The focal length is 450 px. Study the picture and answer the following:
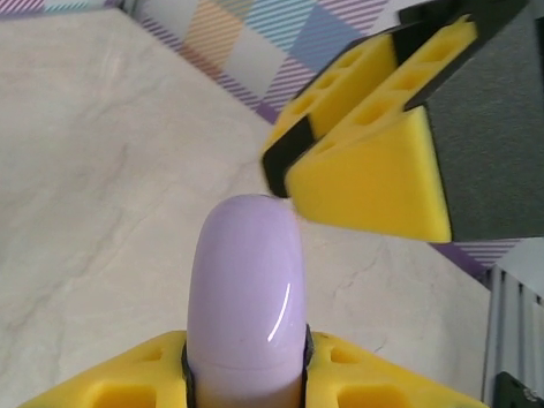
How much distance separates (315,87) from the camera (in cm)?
15.8

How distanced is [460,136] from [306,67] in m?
0.624

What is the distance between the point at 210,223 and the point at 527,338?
63.9cm

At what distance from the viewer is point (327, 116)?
146mm

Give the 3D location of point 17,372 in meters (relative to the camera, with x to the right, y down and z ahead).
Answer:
(-0.166, 0.111, 0.287)

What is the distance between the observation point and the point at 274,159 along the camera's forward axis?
142mm

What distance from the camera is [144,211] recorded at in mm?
438

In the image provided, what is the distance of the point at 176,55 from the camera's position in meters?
0.690

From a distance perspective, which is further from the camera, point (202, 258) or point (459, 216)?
point (459, 216)

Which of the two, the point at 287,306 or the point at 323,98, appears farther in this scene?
the point at 323,98

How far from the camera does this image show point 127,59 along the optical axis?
0.616 metres

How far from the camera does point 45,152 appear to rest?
16.84 inches

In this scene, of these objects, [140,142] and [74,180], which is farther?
[140,142]

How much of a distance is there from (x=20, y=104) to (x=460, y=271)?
0.587 meters

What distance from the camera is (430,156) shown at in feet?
0.342

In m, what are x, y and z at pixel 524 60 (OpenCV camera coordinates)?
(0.058, -0.033, 0.105)

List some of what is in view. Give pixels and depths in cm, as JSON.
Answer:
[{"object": "charging case", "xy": [246, 294], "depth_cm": 7.0}]

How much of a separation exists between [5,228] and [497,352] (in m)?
0.541
